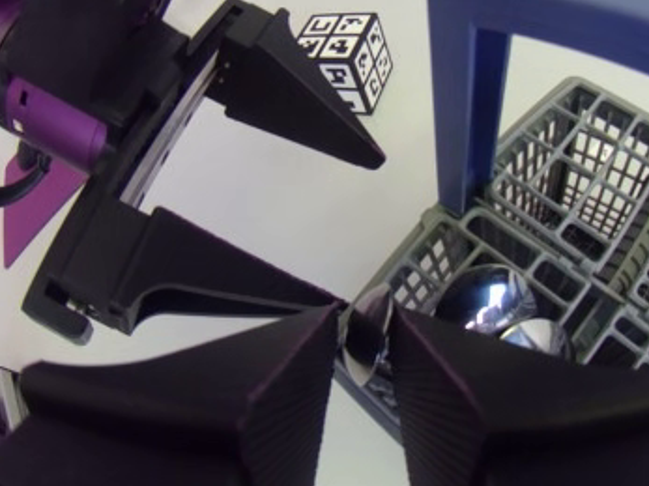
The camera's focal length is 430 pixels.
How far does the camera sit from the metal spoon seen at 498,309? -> I'd say 10.7 centimeters.
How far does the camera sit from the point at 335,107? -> I'd say 17.1 centimeters.
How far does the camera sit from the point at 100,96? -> I'd say 10.9 centimeters.
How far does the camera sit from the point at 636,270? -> I'd say 10.1 centimeters.
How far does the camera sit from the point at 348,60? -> I'd say 28.0 centimeters.
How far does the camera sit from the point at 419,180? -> I'd say 28.5 centimeters.
